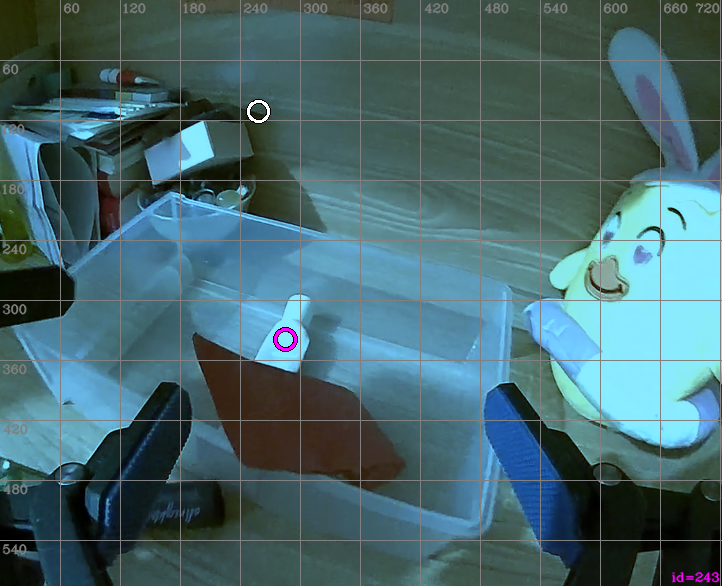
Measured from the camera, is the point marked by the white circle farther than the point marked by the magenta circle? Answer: yes
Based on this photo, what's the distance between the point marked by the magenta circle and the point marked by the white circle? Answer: 21.5 cm
